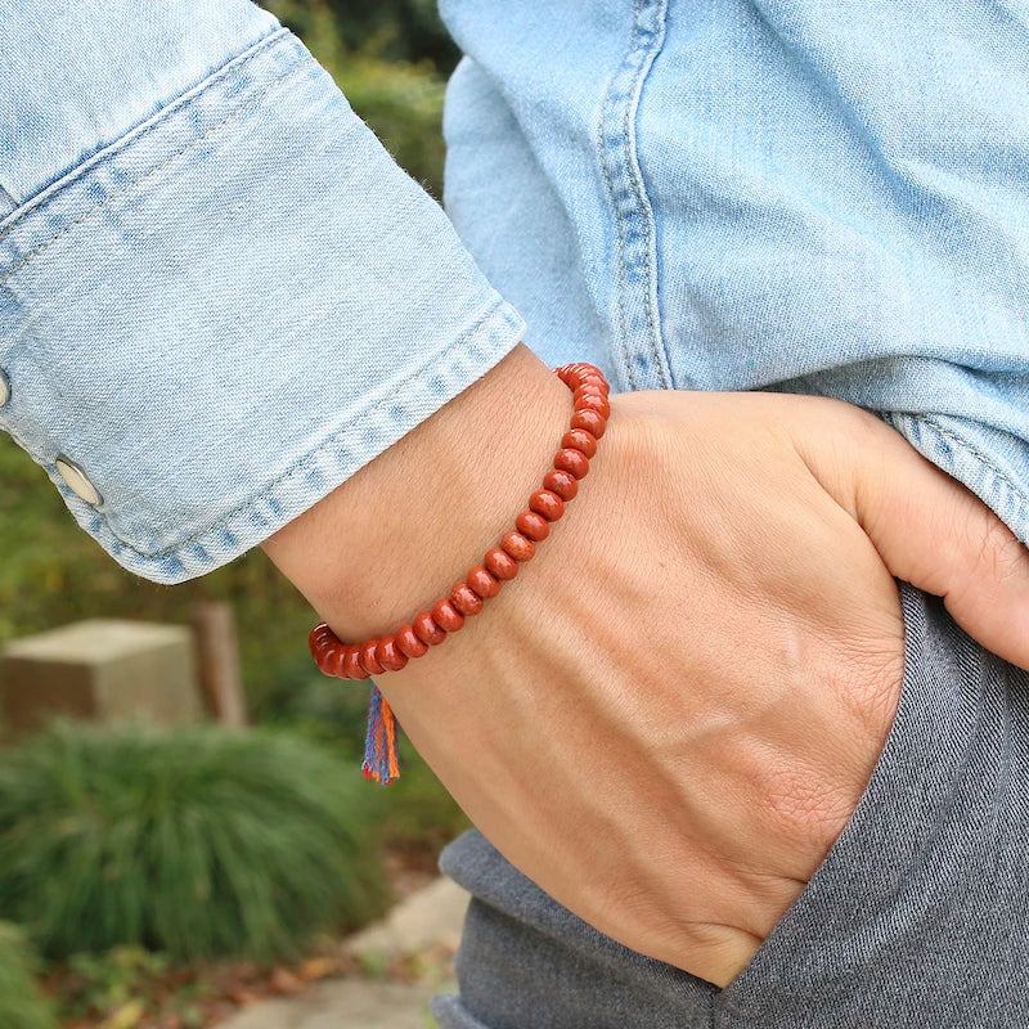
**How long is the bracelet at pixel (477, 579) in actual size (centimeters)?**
It's 8 cm long.

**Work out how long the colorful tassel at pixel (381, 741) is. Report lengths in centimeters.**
That's around 2 cm.

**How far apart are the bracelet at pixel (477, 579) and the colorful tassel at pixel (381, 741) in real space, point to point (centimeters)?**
That's roughly 6 cm.

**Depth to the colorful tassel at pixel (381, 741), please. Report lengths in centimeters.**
Its depth is about 36 cm.

